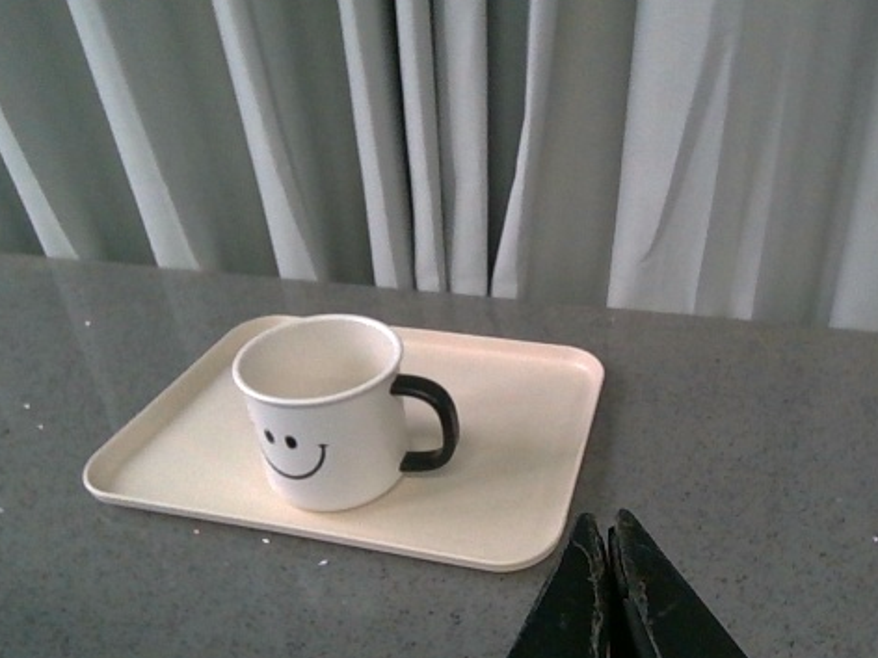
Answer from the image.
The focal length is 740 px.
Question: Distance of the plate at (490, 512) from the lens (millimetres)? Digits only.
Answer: 444

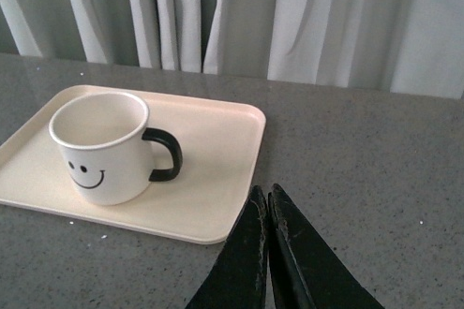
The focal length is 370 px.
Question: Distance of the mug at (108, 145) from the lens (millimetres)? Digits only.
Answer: 333

